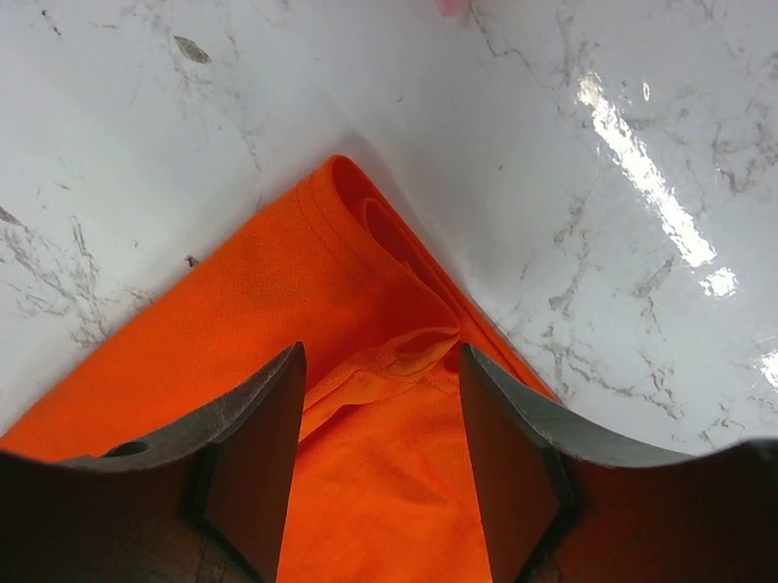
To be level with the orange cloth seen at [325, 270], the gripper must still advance 3.0 cm.
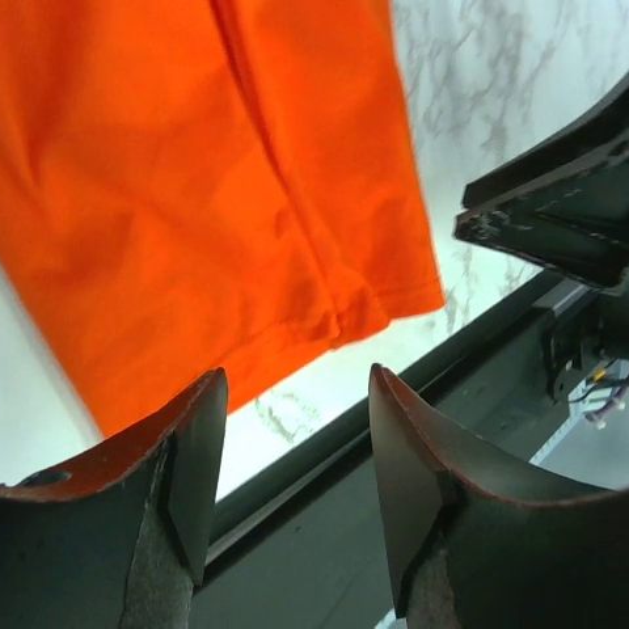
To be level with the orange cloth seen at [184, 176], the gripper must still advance 9.0 cm.
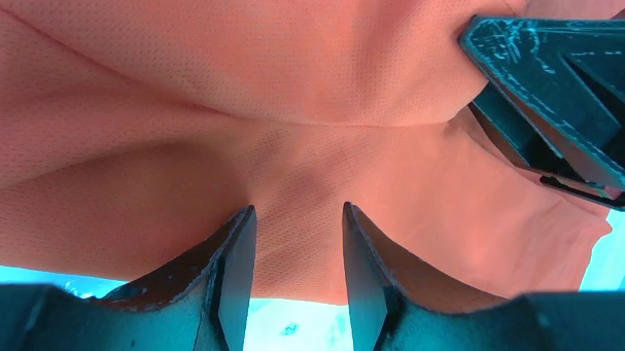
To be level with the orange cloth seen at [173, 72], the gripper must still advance 0.8 cm.
